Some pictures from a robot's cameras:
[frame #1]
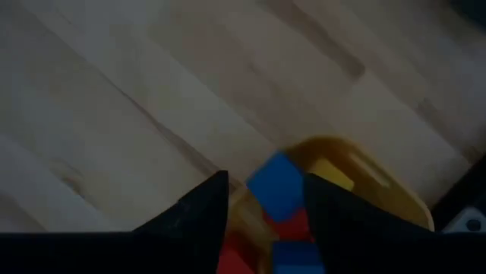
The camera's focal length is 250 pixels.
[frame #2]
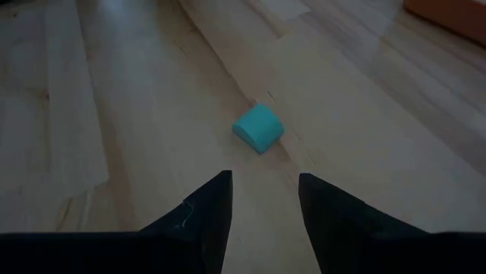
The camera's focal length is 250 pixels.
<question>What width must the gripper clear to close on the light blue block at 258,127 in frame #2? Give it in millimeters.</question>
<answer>It's about 34 mm across.</answer>
